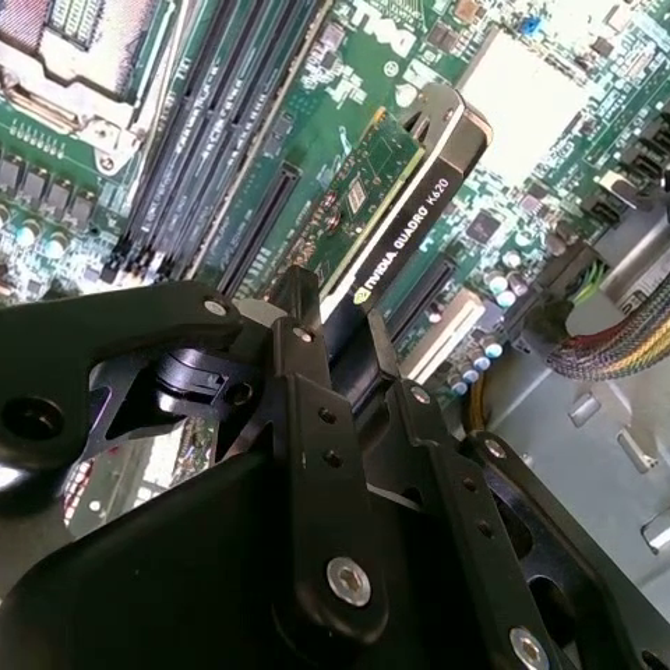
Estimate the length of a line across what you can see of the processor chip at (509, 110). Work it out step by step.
Real span ≈ 4.5 cm
Edges: (463, 76), (554, 144)
Span in pixels = √((554 - 463)² + (144 - 76)²) = 114 px
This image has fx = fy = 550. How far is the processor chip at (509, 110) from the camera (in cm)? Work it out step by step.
Distance = focal length × real span / span in pixels = 550 × 4.5 / 114 = 21.7 cm
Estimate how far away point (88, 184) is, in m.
0.233
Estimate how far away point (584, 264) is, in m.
0.231
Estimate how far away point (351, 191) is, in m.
0.150
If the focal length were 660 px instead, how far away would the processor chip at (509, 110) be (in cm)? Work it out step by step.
Distance = focal length × real span / span in pixels = 660 × 4.5 / 114 = 26.1 cm
